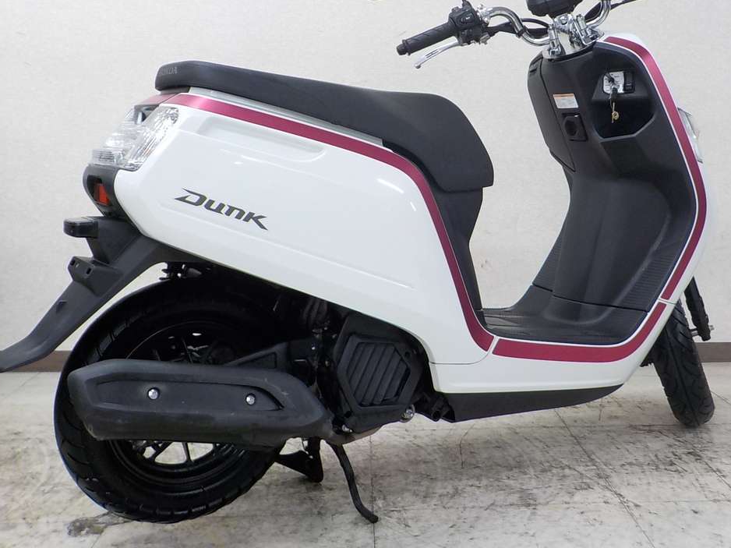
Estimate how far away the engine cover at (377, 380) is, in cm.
156.2
